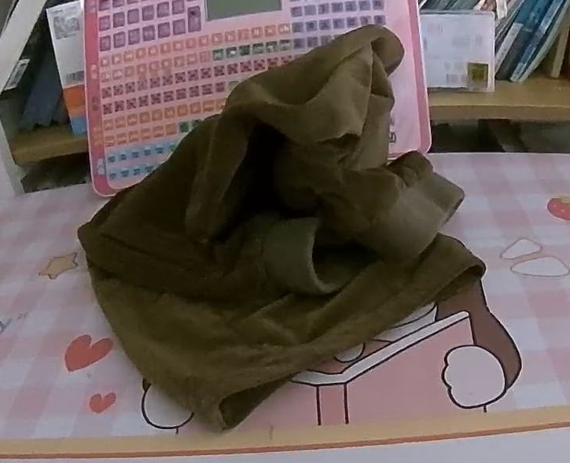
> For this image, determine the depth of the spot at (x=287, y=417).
approximately 27.6 cm
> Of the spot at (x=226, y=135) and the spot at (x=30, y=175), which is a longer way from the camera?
the spot at (x=30, y=175)
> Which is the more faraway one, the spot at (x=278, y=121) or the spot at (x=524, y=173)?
the spot at (x=524, y=173)
